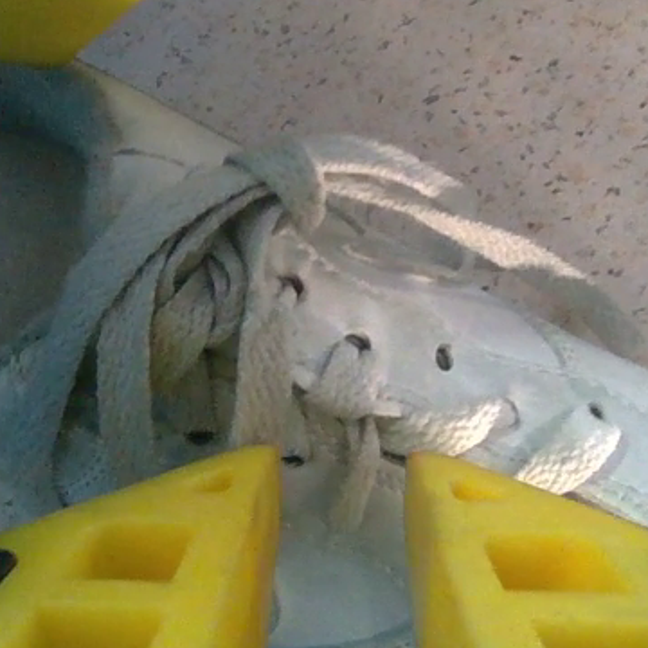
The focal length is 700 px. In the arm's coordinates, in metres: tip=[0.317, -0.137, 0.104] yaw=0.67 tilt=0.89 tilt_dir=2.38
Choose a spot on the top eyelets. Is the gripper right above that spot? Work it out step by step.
Top eyelets: at (292, 288)
Spot straight below the gripper: (343, 492)
Offset right in the image ~ -0.004 m
Offset up in the image ~ 0.025 m
Image right, in the arm's axes = (cos(yaw), sin(yaw)) = (cos(0.67), sin(0.67)) = (0.784, 0.621)
Image up, in the arm's axes = (-sin(yaw), cos(yaw)) = (-0.621, 0.784)
Move = offset right * image right + offset up * image up = -0.004 * (0.784, 0.621) + 0.025 * (-0.621, 0.784) = (-0.019, 0.017) m
Target = tip + move = (0.317, -0.137) + (-0.019, 0.017) = (0.298, -0.120) m
Length of the move = sqrt((-0.019)**2 + 0.017**2) = 0.025 m
Lined up (within 0.02 m)? 0.025 >= 0.02, so no
